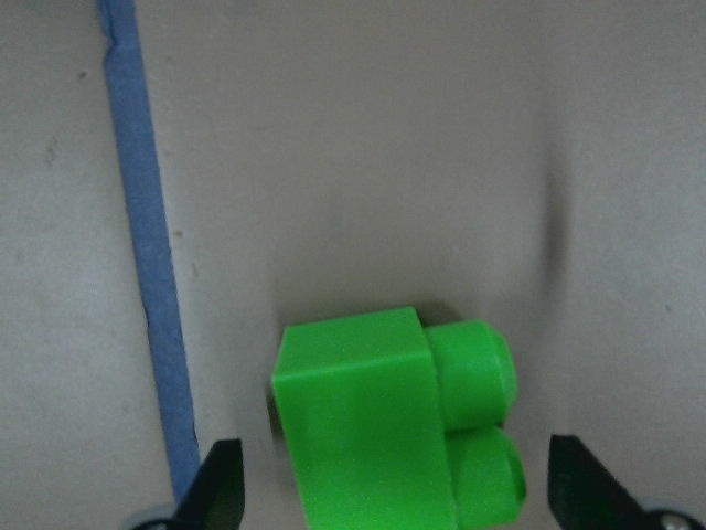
viewer distance to point column 351, row 472: 5 inches
real distance point column 199, row 336 to point column 116, row 456: 2 inches
point column 293, row 374 depth value: 5 inches
viewer distance to point column 142, row 392: 6 inches
